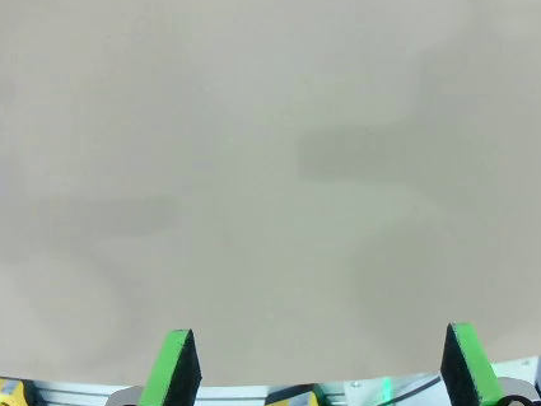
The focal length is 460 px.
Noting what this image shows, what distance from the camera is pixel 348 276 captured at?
0.324 m

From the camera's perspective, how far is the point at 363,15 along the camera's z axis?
0.254m

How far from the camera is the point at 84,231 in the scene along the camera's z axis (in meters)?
0.347

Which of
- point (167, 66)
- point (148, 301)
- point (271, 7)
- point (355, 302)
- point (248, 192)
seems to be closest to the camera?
point (271, 7)

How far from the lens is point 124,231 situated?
0.341 m

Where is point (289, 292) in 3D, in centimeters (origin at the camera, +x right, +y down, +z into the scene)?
(1.4, 6.6, 33.7)

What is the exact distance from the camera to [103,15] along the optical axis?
0.279 m

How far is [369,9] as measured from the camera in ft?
0.826

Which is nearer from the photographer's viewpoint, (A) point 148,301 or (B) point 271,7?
(B) point 271,7

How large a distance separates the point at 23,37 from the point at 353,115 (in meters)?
0.244

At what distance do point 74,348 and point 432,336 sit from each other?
1.068 feet

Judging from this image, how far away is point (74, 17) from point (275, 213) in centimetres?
19.6

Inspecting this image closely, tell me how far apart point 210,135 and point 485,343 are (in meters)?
0.262

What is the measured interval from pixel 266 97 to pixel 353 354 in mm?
210

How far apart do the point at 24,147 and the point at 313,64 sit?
0.231m

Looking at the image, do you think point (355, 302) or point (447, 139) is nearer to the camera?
point (447, 139)

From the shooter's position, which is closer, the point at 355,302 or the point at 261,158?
the point at 261,158

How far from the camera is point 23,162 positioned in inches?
13.14

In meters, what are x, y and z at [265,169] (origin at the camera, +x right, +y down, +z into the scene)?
(-0.003, -0.022, 0.302)

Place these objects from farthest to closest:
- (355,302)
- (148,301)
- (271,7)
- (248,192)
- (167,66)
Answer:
(148,301) → (355,302) → (248,192) → (167,66) → (271,7)

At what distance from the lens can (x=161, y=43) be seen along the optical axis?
28.0cm

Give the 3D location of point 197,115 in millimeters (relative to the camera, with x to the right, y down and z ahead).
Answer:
(-48, -57, 296)

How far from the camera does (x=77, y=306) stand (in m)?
0.382
